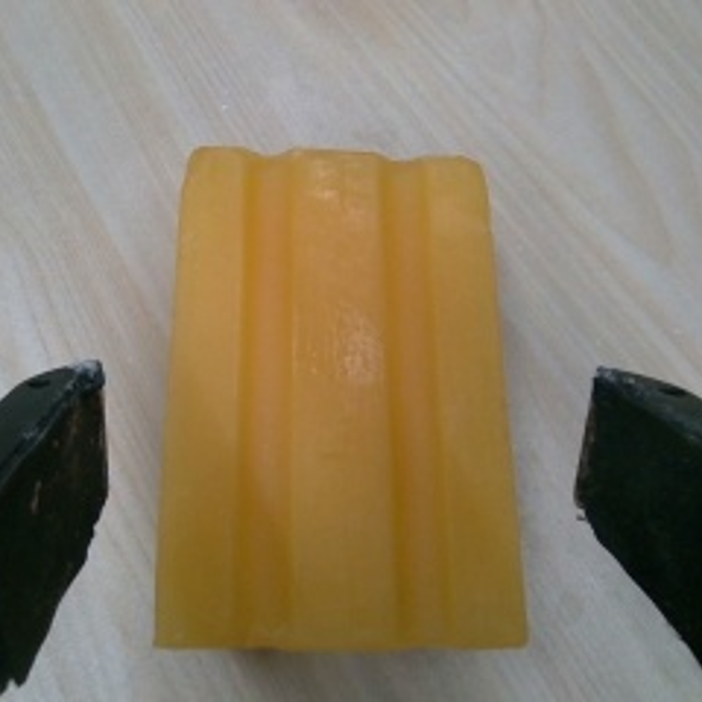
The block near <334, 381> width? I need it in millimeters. Roughly 70 mm
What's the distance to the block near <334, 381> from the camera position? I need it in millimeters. Roughly 132 mm
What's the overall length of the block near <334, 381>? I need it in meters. Roughly 0.107 m
